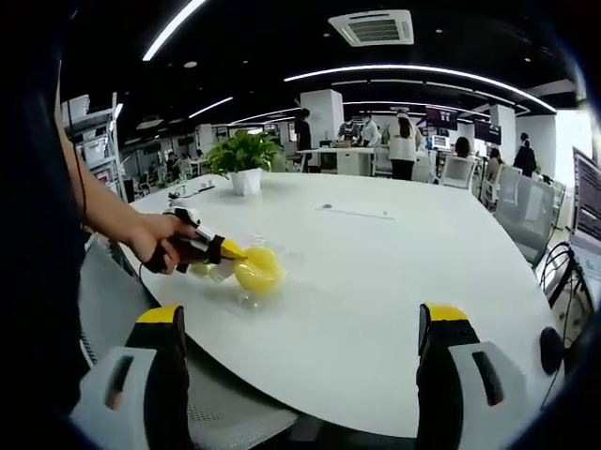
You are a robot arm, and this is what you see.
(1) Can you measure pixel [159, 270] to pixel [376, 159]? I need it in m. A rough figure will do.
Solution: Estimated: 3.37 meters.
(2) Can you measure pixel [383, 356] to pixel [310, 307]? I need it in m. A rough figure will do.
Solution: Estimated: 0.14 meters.
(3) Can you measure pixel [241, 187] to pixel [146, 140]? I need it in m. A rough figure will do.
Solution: Estimated: 6.20 meters.
